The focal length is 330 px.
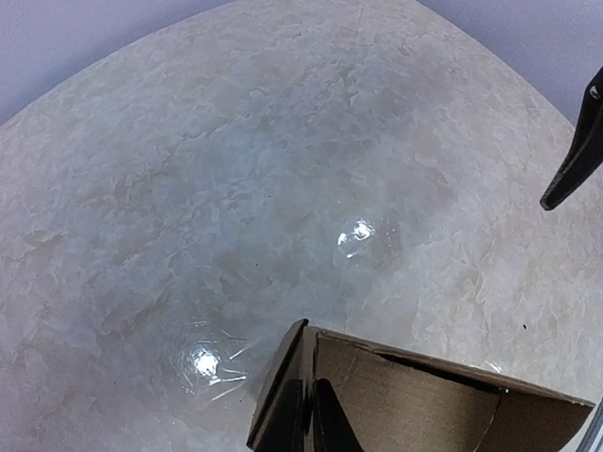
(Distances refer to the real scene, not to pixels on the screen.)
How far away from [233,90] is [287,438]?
1.093 feet

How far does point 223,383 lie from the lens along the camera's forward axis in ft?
0.695

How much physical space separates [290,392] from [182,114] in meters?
0.299

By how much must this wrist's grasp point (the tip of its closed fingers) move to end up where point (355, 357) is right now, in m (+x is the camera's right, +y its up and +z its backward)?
(0.037, -0.043, -0.131)

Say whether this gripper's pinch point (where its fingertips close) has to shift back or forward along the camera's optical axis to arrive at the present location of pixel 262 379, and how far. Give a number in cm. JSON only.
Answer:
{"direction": "forward", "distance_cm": 12.2}

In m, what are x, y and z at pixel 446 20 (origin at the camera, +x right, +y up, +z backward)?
(0.248, 0.357, -0.462)

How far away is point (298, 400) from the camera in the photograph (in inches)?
3.12

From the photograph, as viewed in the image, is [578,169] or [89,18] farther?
[89,18]

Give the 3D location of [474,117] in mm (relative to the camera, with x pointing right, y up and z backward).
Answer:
(209, 133, -354)

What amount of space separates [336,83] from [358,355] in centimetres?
28.0

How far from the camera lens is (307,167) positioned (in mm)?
294

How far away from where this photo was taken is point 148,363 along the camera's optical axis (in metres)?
0.211

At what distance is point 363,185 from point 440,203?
7.7cm

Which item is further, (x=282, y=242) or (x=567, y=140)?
(x=567, y=140)

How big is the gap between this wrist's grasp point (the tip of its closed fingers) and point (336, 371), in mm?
135

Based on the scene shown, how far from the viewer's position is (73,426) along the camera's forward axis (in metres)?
0.179

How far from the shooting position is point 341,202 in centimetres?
28.2

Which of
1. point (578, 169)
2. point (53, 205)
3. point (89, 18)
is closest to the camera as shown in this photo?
point (578, 169)

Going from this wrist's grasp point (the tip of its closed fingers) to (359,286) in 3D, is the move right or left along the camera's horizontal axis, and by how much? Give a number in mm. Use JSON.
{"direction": "right", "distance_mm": 43}

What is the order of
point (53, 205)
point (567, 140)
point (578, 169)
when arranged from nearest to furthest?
point (578, 169) → point (53, 205) → point (567, 140)

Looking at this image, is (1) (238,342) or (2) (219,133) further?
(2) (219,133)

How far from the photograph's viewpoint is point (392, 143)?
31.7 cm

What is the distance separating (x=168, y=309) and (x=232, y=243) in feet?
0.235

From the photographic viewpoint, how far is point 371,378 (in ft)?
0.718

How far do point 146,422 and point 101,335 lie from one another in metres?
0.074

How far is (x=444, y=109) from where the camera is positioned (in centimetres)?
35.1

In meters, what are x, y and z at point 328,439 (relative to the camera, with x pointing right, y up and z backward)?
(0.006, -0.046, -0.062)
